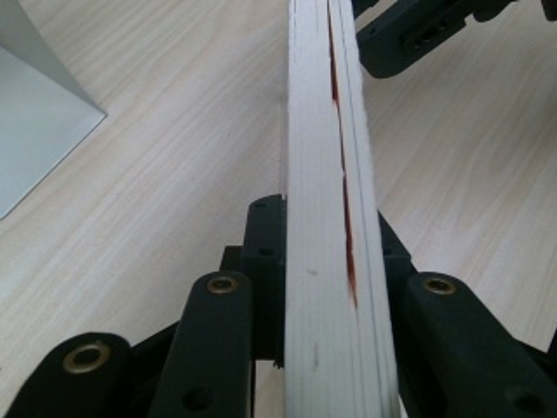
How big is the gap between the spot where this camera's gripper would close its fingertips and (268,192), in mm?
98

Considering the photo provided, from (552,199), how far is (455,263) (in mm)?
78

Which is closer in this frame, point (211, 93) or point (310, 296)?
point (310, 296)

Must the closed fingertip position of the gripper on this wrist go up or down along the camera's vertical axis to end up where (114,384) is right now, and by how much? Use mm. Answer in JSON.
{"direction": "down", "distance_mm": 19}

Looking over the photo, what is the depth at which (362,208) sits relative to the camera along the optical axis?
0.081m

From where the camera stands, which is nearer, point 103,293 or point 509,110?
point 103,293

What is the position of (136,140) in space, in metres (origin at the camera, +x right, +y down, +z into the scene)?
(-0.080, -0.039, 0.214)

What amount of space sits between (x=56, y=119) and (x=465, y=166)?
24.0 centimetres

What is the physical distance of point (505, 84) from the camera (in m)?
0.251

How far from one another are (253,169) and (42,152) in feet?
0.379

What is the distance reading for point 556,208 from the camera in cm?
21.9

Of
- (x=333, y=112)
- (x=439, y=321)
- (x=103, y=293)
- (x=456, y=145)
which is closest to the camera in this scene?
(x=439, y=321)

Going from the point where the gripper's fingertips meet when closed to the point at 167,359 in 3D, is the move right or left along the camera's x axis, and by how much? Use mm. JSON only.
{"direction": "left", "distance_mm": 26}

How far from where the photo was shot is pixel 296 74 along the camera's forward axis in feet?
0.332

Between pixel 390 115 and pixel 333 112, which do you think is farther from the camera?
pixel 390 115

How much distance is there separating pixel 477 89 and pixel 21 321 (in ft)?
0.957

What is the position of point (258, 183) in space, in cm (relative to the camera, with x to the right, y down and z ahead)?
(-1.1, -1.4, 21.0)

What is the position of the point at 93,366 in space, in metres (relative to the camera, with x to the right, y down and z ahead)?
(-0.029, 0.025, 0.059)

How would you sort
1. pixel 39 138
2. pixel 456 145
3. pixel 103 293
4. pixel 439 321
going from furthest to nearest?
pixel 456 145
pixel 39 138
pixel 103 293
pixel 439 321

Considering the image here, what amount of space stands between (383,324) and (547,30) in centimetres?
31.1

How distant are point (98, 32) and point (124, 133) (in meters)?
0.080

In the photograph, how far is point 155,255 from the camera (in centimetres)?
19.1

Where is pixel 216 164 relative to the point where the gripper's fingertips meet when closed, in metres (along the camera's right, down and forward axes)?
(-0.044, -0.032, 0.098)

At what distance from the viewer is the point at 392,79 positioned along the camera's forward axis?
0.244m

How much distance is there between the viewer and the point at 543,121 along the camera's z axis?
24.2cm

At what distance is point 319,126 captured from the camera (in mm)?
92

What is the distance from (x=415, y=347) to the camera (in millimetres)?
71
